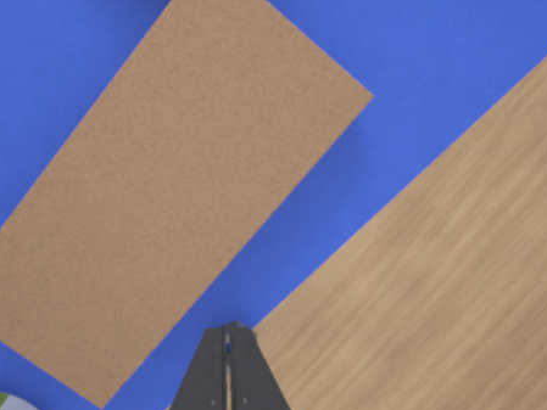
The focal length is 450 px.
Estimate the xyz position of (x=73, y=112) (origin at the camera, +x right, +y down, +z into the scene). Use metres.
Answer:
(-0.108, -0.050, 0.234)

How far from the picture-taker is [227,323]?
0.898ft

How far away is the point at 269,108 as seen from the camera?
204 mm

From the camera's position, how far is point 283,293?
0.272 m

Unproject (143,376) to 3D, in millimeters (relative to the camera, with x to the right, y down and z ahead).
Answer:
(-81, 106, 278)

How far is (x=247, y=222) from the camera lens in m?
0.217

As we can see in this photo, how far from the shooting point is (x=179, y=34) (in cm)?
19.2

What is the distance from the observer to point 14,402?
0.264m

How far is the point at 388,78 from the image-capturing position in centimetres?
24.6

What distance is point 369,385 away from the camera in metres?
0.294
